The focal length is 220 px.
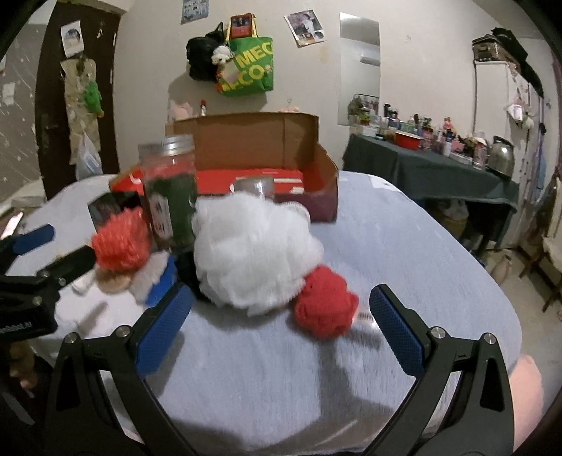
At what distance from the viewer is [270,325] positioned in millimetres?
148

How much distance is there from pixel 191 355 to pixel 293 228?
0.370ft

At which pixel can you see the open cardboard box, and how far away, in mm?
(266, 154), 495 mm

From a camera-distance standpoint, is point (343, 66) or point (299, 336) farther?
point (343, 66)

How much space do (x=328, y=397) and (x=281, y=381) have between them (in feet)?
0.10

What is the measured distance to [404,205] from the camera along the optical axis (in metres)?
0.35

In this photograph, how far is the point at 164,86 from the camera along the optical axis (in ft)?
3.82

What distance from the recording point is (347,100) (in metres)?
1.23

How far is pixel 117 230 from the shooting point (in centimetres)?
14.9

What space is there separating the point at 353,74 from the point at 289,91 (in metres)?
0.46

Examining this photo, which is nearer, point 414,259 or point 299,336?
point 299,336

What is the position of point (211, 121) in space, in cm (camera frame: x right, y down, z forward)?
(-16.0, -24.4, 45.9)

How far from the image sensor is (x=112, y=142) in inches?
50.78

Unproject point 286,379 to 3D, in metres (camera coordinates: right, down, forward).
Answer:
(0.004, 0.097, 0.110)

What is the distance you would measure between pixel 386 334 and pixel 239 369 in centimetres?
9.2

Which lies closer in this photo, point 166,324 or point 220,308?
point 166,324

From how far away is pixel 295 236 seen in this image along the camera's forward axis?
0.14 meters

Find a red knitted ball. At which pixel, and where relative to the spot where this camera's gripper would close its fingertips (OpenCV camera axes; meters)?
(324, 305), offset (0.029, 0.018, 0.006)

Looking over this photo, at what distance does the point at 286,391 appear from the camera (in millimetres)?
102

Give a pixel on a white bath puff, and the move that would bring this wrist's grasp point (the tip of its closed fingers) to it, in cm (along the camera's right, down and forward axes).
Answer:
(253,251), offset (-1.6, -2.0, -0.3)
